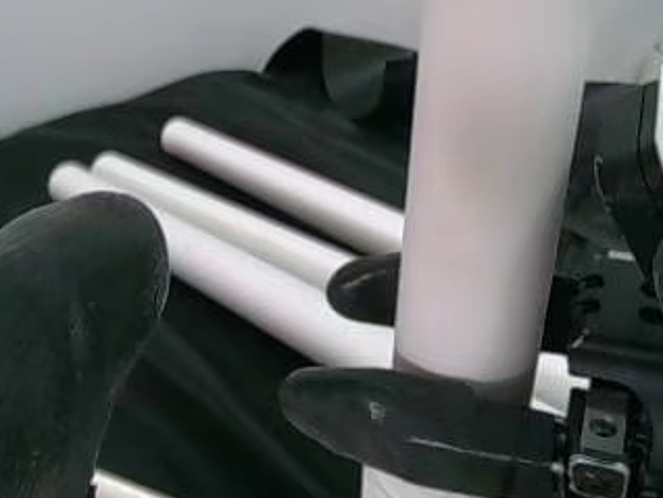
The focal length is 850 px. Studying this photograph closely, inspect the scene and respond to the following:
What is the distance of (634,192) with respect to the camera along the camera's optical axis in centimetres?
18.4

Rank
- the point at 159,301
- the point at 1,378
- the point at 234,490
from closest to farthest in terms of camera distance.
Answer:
1. the point at 1,378
2. the point at 159,301
3. the point at 234,490

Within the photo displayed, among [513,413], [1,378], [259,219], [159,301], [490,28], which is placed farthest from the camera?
[259,219]

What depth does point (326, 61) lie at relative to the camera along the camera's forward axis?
2.347ft

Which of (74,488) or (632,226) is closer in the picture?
(74,488)

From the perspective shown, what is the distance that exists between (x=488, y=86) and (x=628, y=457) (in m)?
0.099

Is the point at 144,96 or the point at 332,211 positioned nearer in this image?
the point at 332,211

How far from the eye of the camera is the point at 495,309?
0.635ft

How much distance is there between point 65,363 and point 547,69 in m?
0.112

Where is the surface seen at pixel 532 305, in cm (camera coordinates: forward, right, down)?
(19.4, 4.6, 1.3)

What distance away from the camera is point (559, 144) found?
164 mm

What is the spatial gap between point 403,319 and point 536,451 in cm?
4.4

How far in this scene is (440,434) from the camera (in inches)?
7.85

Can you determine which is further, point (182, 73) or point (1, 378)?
point (182, 73)

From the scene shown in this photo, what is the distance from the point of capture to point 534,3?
14.7cm

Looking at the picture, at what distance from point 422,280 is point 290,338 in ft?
0.716

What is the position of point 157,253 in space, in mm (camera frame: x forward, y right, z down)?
(97, -20, 0)

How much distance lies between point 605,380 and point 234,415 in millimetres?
213

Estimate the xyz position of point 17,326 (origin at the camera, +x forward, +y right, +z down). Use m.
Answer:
(0.071, -0.026, 0.006)

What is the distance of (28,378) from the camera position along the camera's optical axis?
0.069 metres

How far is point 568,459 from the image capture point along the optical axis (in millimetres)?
199

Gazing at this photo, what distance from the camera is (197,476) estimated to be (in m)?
0.358
